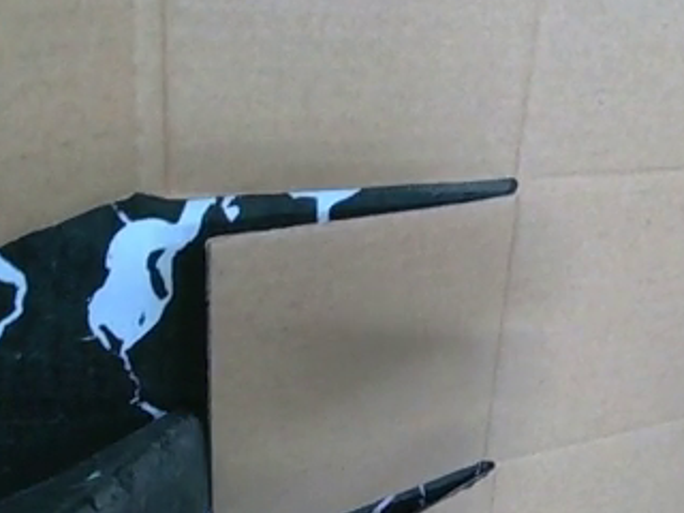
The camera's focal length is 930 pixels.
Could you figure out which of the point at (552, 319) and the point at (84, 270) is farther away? The point at (552, 319) is further away.
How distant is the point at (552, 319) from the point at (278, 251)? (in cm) roughly 5.9 cm
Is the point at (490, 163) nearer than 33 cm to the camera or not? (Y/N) Y
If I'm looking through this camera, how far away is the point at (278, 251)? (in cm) The point at (278, 251) sits about 14.7 cm away.
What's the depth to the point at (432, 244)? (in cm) Depth: 15.8 cm.
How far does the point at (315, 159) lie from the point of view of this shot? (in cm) Estimated at 14.4 cm.
